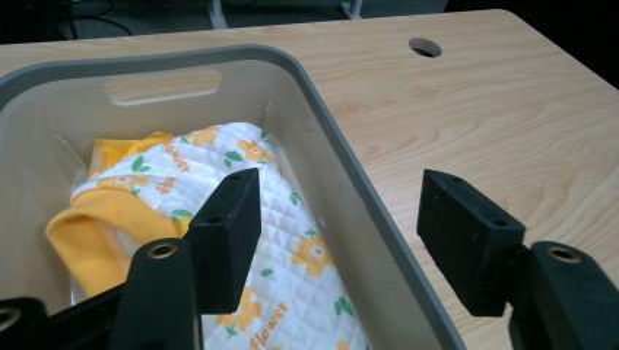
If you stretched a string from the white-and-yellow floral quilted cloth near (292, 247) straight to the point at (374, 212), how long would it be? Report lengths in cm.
Around 6.3 cm
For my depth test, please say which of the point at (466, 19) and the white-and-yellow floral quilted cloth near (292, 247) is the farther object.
The point at (466, 19)
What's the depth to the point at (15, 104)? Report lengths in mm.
Around 195 mm
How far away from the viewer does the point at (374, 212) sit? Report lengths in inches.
Around 7.0 in
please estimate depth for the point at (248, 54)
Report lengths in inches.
Around 9.6 in
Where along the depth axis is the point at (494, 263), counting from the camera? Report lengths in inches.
Around 2.8 in
